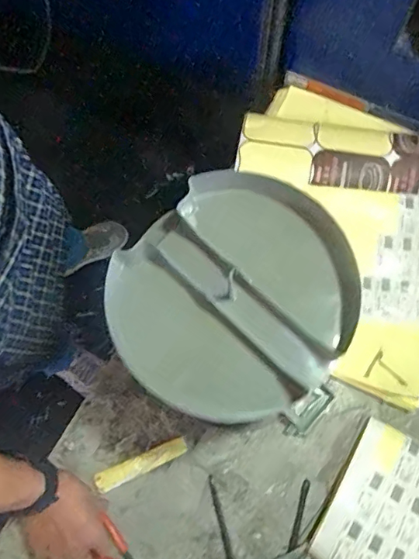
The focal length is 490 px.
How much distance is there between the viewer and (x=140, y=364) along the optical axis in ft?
1.295

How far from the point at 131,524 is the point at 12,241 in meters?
0.370

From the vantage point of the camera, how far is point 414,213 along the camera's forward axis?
68.4 cm

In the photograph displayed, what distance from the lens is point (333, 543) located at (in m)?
0.563

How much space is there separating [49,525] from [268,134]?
0.567 m

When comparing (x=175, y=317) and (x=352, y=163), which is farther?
(x=352, y=163)

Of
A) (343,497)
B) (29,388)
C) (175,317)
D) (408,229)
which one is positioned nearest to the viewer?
(175,317)

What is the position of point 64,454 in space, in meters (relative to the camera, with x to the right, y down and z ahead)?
(-0.185, 0.222, 0.626)

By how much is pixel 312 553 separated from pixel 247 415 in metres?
0.298

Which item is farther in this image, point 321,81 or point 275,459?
point 321,81

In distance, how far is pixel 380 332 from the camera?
0.657 meters

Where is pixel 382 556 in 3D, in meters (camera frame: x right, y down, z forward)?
(0.190, 0.304, 0.547)

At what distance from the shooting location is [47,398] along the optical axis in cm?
120.5

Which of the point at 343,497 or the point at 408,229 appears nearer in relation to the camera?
the point at 343,497

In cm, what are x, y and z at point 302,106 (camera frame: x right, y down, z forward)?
(14.7, -27.5, 77.8)

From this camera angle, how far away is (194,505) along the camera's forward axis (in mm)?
609

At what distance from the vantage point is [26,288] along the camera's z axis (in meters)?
0.674

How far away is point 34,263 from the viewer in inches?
27.43

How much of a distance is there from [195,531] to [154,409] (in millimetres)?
152

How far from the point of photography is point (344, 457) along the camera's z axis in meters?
0.613

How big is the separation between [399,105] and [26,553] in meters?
0.771

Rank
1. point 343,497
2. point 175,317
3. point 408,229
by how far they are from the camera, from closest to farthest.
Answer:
point 175,317, point 343,497, point 408,229

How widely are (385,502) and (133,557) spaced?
0.303m
